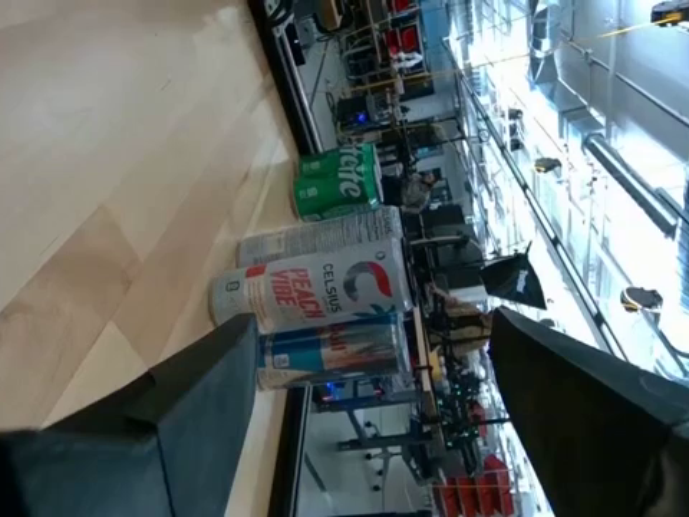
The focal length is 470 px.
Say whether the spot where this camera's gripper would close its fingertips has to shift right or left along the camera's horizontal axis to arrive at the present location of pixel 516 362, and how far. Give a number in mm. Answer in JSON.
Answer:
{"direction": "right", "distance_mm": 30}

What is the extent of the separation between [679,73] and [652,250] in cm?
127.8

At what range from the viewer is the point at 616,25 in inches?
153.01

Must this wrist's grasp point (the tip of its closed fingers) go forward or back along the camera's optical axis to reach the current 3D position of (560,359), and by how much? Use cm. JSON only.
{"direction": "back", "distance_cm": 2.8}

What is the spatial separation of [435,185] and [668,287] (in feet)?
6.932

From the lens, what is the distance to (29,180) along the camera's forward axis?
0.213m

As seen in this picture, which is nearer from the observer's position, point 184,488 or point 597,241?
point 184,488

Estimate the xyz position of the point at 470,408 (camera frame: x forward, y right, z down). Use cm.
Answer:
(353.0, 92.4, 111.3)

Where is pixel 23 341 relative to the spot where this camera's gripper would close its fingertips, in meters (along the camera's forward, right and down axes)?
(0.087, -0.145, 0.017)

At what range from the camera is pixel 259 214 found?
0.520 meters

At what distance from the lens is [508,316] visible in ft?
0.335

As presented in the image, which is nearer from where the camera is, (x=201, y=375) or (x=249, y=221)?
(x=201, y=375)

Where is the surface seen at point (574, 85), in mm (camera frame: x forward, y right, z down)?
(4592, 2195, -1654)

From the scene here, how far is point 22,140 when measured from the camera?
8.41 inches

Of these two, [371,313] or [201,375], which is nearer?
[201,375]

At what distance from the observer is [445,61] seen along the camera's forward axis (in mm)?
4638

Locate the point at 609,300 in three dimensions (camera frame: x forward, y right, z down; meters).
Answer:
(4.405, 2.410, 0.387)

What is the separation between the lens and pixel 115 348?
0.832ft

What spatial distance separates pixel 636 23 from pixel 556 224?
1911mm

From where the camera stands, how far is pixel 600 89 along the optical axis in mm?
4253

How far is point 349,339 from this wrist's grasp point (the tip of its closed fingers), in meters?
0.288

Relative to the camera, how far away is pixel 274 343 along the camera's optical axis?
409 mm

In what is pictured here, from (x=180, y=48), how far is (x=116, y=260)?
227 mm

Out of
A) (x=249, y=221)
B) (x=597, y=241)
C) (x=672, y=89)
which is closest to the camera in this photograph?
(x=249, y=221)

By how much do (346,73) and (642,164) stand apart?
8.816 feet

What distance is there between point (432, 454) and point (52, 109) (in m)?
3.788

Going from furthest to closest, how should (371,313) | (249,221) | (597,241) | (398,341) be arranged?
(597,241), (249,221), (398,341), (371,313)
